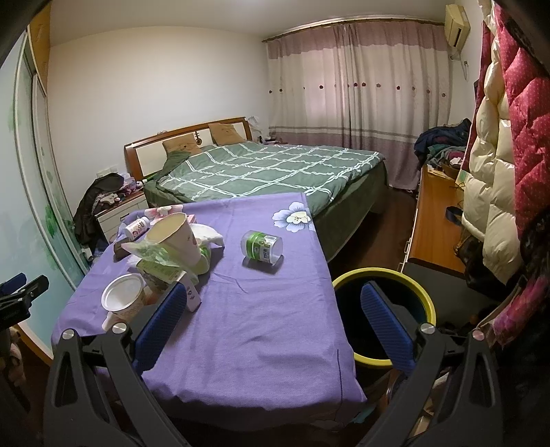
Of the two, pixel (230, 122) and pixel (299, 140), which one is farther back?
Pixel (299, 140)
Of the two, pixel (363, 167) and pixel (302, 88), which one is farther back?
Pixel (302, 88)
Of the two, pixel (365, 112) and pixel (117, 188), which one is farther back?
Pixel (365, 112)
